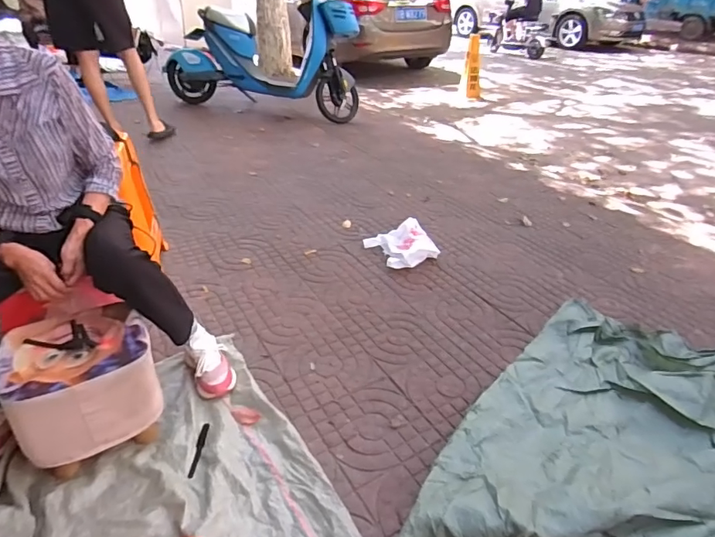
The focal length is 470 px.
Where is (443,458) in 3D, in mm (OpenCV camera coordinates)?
(184, 399, 1002)

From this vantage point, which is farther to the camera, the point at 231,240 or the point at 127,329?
the point at 231,240

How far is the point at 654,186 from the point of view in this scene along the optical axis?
243.3 centimetres

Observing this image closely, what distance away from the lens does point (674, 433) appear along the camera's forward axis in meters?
1.049

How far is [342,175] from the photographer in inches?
93.63

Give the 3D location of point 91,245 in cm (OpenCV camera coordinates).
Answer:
(-57.0, -5.2, 107.9)

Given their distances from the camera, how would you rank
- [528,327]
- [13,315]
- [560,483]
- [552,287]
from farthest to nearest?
1. [552,287]
2. [528,327]
3. [13,315]
4. [560,483]

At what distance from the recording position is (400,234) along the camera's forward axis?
5.956 ft

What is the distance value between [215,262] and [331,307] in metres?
0.485

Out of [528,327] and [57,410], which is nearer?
[57,410]

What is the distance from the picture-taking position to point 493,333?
1.381 m

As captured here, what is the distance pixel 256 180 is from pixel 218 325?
105.6cm

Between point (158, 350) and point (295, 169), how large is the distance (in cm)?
131.5

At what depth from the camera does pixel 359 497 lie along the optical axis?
993 millimetres

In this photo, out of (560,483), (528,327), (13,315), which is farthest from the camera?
(528,327)

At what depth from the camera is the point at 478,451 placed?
40.29 inches

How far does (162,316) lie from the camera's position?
3.695 ft

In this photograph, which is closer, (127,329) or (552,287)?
(127,329)

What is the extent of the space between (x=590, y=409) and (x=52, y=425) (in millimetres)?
1144

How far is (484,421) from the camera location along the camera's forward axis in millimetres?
1088

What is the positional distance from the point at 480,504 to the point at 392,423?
315 mm

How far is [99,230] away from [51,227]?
0.394 feet

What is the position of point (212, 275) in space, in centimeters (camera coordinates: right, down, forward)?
(-48.1, 1.9, 165.0)
